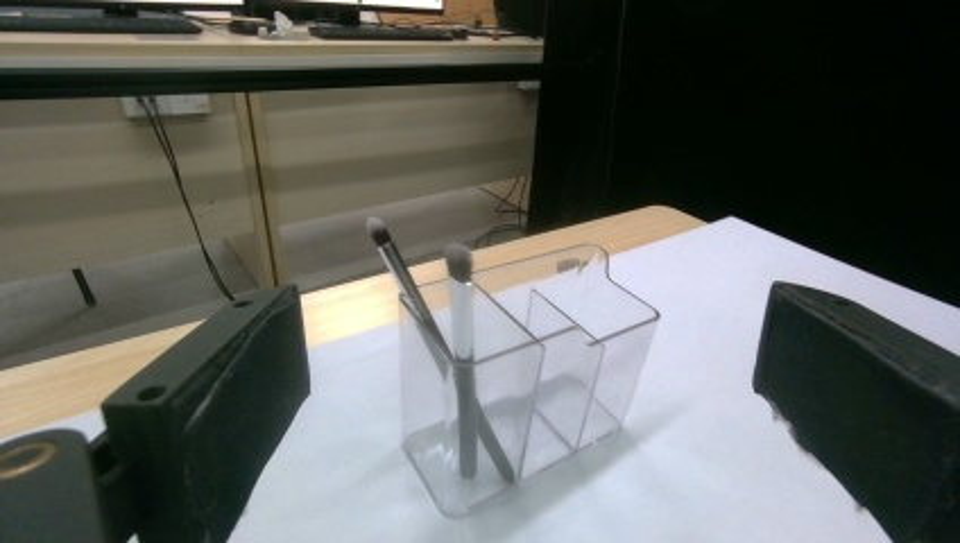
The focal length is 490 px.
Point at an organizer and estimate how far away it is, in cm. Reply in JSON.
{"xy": [506, 410], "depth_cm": 21.9}
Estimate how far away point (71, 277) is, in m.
1.51
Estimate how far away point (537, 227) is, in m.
1.52
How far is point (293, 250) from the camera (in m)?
1.77
